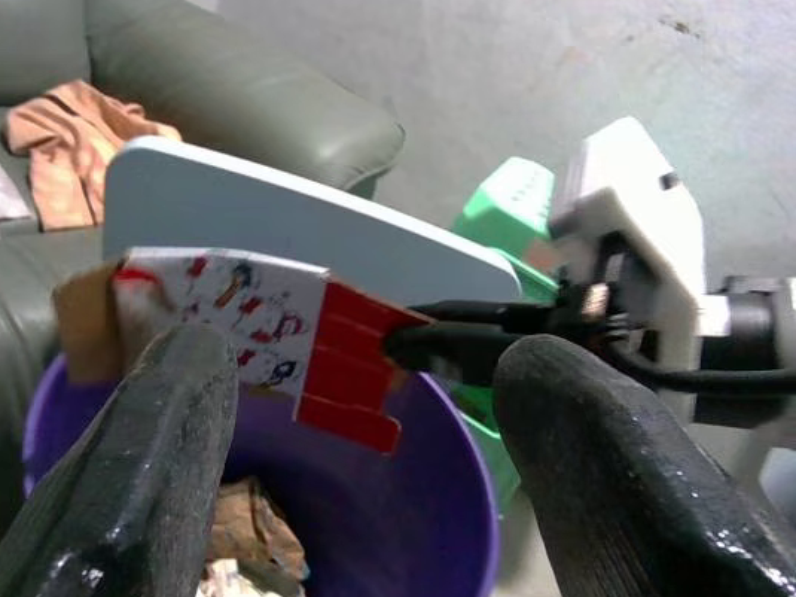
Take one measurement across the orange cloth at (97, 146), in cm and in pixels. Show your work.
True size ≈ 18.7 cm
Edges: (30, 175), (155, 122)
Apparent size = √((155 − 30)² + (175 − 122)²) = 136 px
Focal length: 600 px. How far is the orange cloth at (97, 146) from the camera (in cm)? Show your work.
Distance from the camera = focal length × true size / apparent size = 600 × 18.7 / 136 = 82.5 cm
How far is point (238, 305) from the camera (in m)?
0.312
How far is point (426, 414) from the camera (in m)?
0.459
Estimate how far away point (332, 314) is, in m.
0.302
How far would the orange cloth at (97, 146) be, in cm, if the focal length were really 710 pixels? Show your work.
Distance from the camera = focal length × true size / apparent size = 710 × 18.7 / 136 = 97.6 cm
